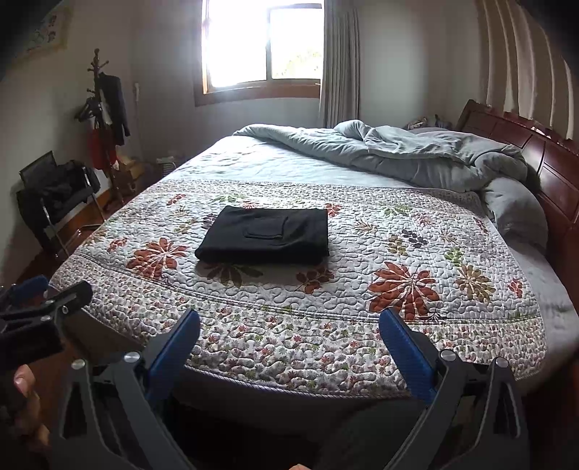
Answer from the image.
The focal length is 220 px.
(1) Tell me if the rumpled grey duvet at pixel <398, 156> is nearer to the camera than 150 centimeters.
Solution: yes
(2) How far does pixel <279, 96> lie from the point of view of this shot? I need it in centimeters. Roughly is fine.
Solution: around 200 centimeters
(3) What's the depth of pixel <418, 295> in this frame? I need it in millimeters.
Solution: around 419 millimeters
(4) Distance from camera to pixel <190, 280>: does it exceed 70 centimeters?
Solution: no
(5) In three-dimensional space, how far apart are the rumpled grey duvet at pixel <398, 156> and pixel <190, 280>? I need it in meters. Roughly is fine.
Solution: around 1.05 meters
